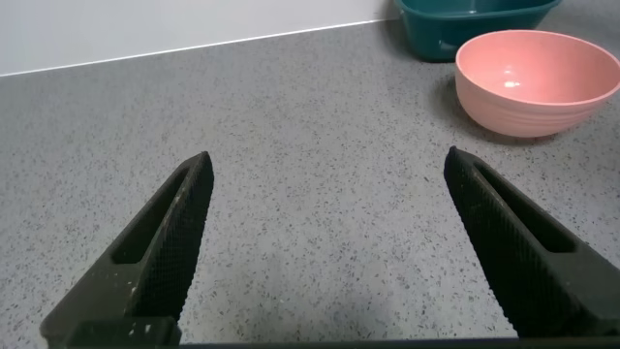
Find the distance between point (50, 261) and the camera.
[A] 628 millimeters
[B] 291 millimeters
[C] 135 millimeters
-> B
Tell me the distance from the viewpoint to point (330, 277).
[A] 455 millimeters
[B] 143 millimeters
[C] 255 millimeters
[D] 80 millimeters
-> C
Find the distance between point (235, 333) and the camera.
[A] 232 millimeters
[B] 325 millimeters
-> A
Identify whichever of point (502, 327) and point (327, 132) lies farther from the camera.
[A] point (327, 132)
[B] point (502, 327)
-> A
